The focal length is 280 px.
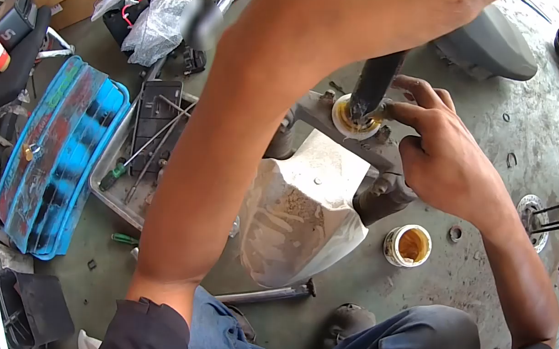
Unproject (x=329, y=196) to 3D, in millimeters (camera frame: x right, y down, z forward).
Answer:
(73, 33, 412)

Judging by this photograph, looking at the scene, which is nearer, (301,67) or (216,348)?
(301,67)

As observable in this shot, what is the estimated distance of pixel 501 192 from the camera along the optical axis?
0.18 meters

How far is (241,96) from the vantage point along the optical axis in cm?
11.7

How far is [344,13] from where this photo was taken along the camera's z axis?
0.09 m

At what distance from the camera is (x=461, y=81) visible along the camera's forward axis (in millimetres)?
817

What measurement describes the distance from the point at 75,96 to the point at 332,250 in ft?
2.41

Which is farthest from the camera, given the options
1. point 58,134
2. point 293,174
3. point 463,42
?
point 463,42

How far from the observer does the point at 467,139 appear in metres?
0.19

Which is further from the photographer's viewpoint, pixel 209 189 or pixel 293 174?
pixel 293 174

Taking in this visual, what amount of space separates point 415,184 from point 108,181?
80.0cm

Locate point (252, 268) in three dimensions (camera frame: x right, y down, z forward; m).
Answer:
(-0.052, 0.174, 0.504)

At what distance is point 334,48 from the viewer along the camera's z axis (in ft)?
0.32

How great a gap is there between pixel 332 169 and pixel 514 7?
1.79m

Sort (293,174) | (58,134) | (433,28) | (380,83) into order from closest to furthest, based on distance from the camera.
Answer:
(433,28) → (380,83) → (293,174) → (58,134)

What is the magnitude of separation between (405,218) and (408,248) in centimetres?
9.4

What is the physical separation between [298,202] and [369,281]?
415 mm

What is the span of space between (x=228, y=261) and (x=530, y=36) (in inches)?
72.94

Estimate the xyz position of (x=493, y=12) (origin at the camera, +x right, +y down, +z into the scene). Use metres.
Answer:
(0.704, -0.546, 0.620)

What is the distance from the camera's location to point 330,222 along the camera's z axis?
393 millimetres

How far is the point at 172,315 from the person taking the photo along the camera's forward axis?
0.22m

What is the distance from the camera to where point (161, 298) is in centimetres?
22.3
